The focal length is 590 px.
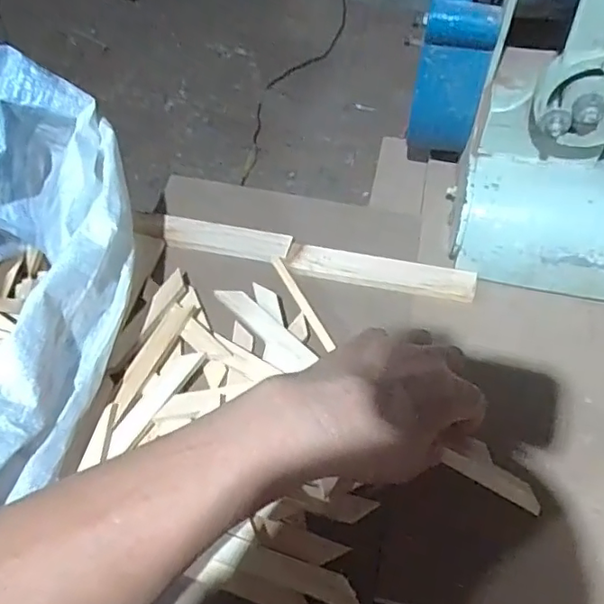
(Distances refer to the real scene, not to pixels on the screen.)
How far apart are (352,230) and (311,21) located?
1.994m

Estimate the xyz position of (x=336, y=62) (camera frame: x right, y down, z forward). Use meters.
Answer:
(0.125, -0.865, 2.115)

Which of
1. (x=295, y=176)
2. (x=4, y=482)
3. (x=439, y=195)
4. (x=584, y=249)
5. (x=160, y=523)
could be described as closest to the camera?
(x=160, y=523)

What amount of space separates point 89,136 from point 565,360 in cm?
42.1

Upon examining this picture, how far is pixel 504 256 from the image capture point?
0.484 metres

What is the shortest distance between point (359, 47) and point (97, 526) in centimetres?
220.0

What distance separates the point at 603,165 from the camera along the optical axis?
1.563ft

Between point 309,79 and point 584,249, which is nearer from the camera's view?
point 584,249

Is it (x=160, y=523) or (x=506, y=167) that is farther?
(x=506, y=167)

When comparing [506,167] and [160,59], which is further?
[160,59]

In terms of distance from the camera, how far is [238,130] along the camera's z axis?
1880 mm

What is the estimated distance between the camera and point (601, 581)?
377 mm

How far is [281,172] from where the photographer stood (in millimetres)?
1754

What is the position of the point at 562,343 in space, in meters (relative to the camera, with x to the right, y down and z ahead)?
(0.211, 0.033, 0.475)

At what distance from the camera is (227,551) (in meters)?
0.367

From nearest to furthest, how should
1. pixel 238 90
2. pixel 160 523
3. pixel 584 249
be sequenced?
pixel 160 523, pixel 584 249, pixel 238 90

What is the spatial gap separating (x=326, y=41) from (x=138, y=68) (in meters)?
0.743

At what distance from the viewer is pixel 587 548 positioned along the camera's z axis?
0.385 m

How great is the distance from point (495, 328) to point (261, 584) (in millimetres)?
263

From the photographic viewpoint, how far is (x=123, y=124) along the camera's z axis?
1817 mm

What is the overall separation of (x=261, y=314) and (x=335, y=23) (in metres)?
2.102

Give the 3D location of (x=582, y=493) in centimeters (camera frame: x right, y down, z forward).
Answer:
(19.4, 13.2, 40.4)

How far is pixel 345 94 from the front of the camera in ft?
6.414
